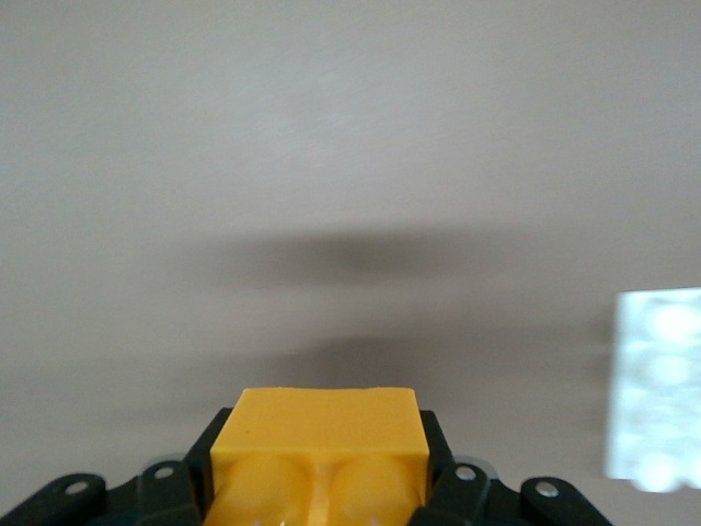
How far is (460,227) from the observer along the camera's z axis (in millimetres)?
248

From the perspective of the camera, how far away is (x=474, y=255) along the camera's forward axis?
9.89 inches

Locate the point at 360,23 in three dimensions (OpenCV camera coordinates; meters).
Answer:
(0.004, -0.130, 0.224)

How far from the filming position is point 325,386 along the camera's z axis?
10.42 inches

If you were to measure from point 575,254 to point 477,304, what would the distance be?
6.6 centimetres

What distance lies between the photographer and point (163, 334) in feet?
0.837

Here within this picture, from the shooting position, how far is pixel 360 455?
0.378ft

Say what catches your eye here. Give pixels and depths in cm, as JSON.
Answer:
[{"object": "yellow block", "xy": [318, 452], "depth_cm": 11.5}]

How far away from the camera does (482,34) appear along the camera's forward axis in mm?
227

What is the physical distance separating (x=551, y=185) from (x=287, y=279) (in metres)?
0.163

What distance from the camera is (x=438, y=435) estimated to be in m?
0.135

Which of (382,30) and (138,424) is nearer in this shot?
(382,30)

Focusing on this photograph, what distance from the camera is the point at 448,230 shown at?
248mm

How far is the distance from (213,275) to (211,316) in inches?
0.98

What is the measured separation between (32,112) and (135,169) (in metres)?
0.060

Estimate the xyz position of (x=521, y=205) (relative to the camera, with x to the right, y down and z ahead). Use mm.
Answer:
(98, -36, 246)

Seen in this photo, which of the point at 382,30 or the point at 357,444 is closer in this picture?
the point at 357,444

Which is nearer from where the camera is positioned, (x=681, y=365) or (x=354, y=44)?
(x=354, y=44)
